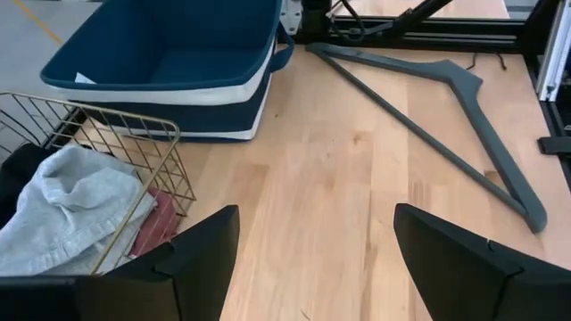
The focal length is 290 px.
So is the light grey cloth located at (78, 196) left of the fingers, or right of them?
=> Left.
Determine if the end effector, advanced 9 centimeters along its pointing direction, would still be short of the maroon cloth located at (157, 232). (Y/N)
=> Y.
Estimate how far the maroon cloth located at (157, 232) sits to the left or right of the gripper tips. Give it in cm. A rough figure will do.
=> Left 16 centimeters.
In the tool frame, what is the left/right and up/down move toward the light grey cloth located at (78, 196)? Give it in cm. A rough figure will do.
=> Left 22 centimeters and down 8 centimeters.
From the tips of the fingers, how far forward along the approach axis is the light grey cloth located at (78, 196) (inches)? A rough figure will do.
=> 7 inches.
